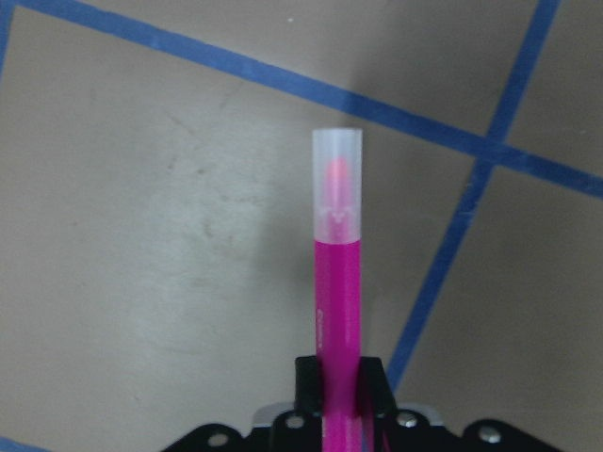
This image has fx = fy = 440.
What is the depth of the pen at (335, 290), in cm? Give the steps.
True size ≈ 1.5 cm
Opposite edges: (316, 290), (360, 290)
Size in the image = 360 - 316 = 44 px
Depth = focal length * true size / size in the image = 440 * 1.5 / 44 = 15.0 cm
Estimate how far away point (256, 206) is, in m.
0.221
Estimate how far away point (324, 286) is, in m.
0.150
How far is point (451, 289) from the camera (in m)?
0.230
